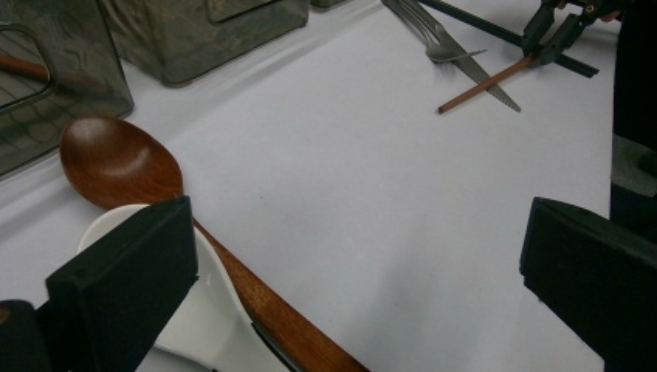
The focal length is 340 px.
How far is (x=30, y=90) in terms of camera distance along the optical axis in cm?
14.7

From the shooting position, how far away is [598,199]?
208 mm

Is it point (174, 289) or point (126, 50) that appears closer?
point (174, 289)

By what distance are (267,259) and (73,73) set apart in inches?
5.00

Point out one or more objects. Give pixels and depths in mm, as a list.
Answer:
- white spoon (197, 310): 123 mm

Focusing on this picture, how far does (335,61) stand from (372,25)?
0.082 meters

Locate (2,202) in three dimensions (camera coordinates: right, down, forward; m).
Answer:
(-0.146, 0.007, 0.149)

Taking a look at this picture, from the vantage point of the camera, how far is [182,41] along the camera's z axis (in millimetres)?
200

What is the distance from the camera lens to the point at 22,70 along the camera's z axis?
0.141 metres

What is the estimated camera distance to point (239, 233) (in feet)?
0.514

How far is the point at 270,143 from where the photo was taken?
0.197 meters

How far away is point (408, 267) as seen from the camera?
15.8cm

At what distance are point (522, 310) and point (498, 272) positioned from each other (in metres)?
0.020

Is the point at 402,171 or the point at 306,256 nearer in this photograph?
the point at 306,256

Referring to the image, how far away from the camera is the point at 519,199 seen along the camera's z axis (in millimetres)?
198

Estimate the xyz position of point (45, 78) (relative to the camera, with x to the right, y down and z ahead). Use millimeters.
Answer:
(-126, -48, 149)

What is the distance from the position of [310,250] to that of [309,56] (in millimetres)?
172

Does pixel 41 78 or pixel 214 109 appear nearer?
pixel 41 78
